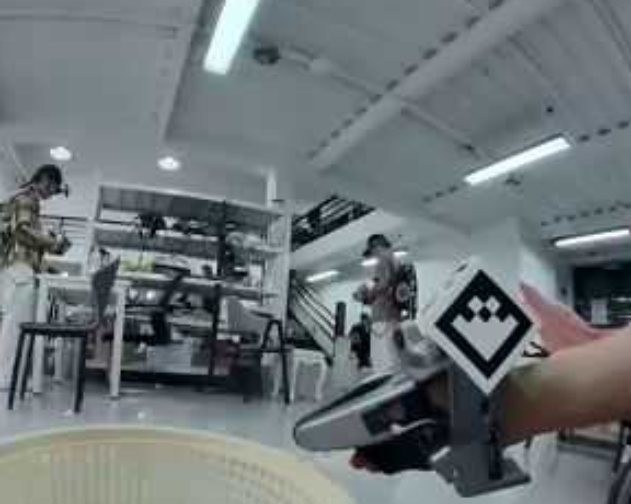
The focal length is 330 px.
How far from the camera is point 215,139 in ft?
13.371

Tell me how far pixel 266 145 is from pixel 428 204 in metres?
2.747

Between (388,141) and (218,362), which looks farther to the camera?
(388,141)

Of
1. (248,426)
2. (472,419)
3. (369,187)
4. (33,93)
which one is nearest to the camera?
(472,419)

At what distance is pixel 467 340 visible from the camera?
22.0 centimetres

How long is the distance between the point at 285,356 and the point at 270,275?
151.6 cm

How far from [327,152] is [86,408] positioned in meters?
3.899

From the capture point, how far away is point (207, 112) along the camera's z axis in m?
3.655

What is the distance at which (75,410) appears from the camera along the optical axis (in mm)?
1153

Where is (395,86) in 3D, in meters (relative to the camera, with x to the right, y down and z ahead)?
(0.814, -1.589, 3.414)

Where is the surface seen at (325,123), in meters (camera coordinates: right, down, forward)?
(0.154, -1.440, 4.011)

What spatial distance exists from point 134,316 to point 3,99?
292.0 centimetres

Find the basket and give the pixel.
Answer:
(147,496)

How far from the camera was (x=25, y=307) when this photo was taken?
154.3cm

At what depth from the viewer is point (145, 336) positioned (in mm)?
2132

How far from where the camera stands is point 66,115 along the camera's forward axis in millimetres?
3156

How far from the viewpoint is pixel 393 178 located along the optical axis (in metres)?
5.099

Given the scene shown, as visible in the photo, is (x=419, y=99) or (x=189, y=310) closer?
(x=189, y=310)
